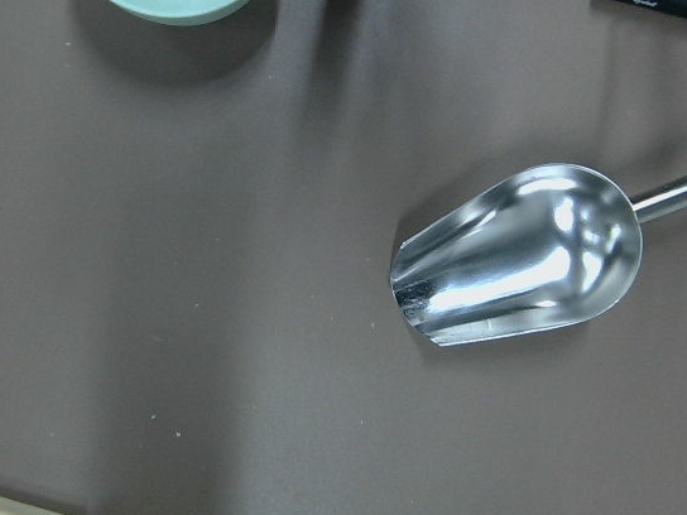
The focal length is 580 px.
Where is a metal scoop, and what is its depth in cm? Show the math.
Pixel: (539, 254)
Edge pixels: (545, 166), (576, 322)
Apparent size = sqrt((576 - 545)^2 + (322 - 166)^2) = 159 px
Physical size: about 9.6 cm
Depth = focal length * physical size / apparent size = 580 * 9.6 / 159 = 35.0 cm
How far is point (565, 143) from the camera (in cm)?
39.1
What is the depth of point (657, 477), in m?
0.386
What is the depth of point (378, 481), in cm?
37.8
